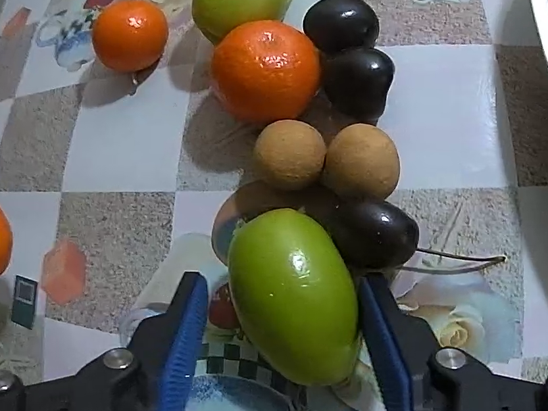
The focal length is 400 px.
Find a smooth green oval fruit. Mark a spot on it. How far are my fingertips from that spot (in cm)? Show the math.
Where the fingertips would meet: pixel (281, 290), depth ≈ 12.9 cm
Smooth green oval fruit: pixel (293, 295), depth ≈ 10.5 cm
Ahead = object depth - fingertip depth = 10.5 - 12.9 = -2.4 cm
Right of the fingertips ≈ 0.3 cm
Down from the fingertips ≈ -0.5 cm
Straight-line distance = √(ahead² + right² + down²) = √((-2.4)² + 0.3² + (-0.5)²) = 2.5 cm
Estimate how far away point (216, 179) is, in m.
0.160
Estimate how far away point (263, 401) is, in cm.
12.9
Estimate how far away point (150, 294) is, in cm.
15.2
